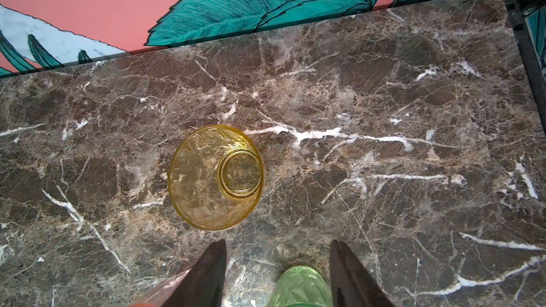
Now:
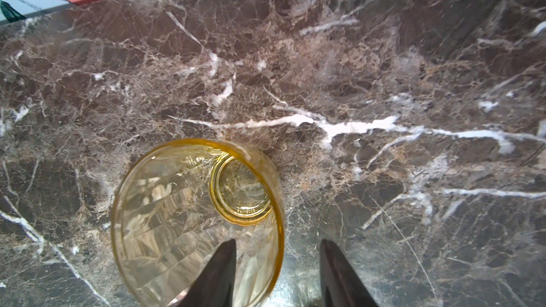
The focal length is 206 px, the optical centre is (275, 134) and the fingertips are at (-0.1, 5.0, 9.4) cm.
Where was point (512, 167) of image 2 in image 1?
[413, 159]
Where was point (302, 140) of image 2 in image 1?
[281, 142]
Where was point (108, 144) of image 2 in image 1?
[144, 146]
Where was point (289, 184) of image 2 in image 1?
[272, 173]
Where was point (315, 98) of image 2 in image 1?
[289, 116]
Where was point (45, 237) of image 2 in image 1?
[84, 217]
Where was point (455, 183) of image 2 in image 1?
[380, 170]
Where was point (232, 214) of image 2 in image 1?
[231, 194]
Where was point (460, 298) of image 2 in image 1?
[389, 252]
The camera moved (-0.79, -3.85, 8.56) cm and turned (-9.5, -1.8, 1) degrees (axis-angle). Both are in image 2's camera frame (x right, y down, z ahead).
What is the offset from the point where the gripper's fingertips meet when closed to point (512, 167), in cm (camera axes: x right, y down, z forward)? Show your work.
In image 1: (413, 159)
Lens distortion: small
Corrected for the turn = (413, 159) rotated by (9.5, 1.8, -1) degrees = (422, 122)
Disparity in x = 422 - 512 = -90 px
Pixels from centre = 422 - 275 = 147 px
Depth = (focal length · move right - pixels from centre · move ahead) / disparity = (206 · (-0.79) - 147 · 8.56) / (-90) = (-162.74 - 1258.32) / (-90) = -1421.06 / (-90) = 15.8 cm
Right of the camera ≈ 18.2 cm
Down from the camera ≈ 2.3 cm
From the fingertips = (right, down, depth) - fingertips = (18.2, 2.3, 15.8) - (-0.1, 5.0, 9.4) = (18.3, -2.7, 6.4) cm
Between the fingers? no
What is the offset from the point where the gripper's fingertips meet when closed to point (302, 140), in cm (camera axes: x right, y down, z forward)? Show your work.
In image 1: (281, 142)
Lens distortion: small
Corrected for the turn = (281, 142) rotated by (9.5, 1.8, -1) degrees = (287, 108)
Disparity in y = 108 - 140 = -32 px
Pixels from centre = 108 - 134 = -26 px
Depth = (focal length · move down - pixels from centre · move ahead) / disparity = (206 · (-3.85) - (-26) · 8.56) / (-32) = (-793.1 - (-222.56)) / (-32) = -570.54 / (-32) = 17.8 cm
Right of the camera = (x - centre x) · depth / focal length = (302 - 275) · 17.8 / 206 = 2.3 cm
Down from the camera = (y - centre y) · depth / focal length = (140 - 134) · 17.8 / 206 = 0.5 cm
From the fingertips = (right, down, depth) - fingertips = (2.3, 0.5, 17.8) - (-0.1, 5.0, 9.4) = (2.4, -4.5, 8.4) cm
Between the fingers? no
